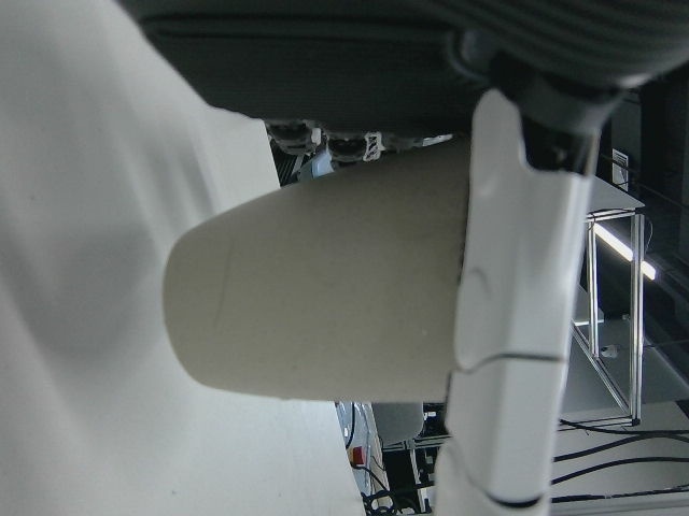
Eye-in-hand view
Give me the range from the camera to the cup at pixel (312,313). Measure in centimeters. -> 11.7cm, roughly.
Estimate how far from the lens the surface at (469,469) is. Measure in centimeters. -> It's 8.9cm away.
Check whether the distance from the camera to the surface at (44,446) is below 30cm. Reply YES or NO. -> YES
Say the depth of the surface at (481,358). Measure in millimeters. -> Its depth is about 84mm.
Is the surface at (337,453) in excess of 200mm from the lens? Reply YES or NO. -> YES
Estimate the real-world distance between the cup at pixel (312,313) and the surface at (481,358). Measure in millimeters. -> They're about 45mm apart.
